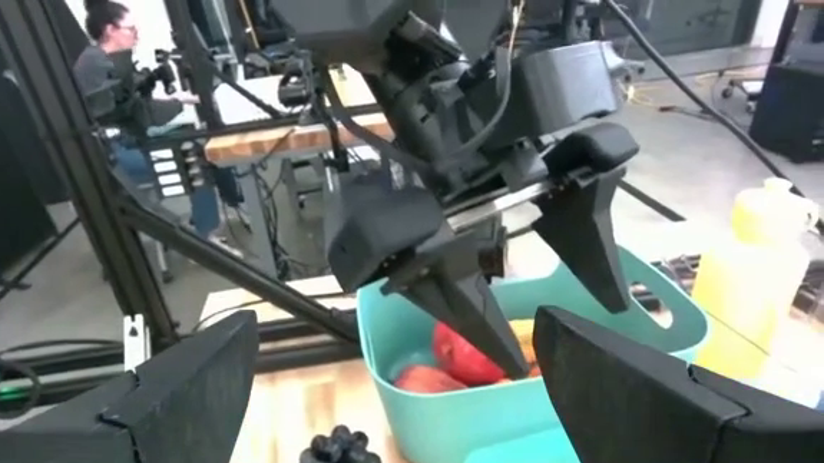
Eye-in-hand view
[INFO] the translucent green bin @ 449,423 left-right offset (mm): right: 56
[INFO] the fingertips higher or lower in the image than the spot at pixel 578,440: higher
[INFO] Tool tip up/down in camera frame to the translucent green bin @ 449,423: down
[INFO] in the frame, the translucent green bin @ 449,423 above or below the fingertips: below
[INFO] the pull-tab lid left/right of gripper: right
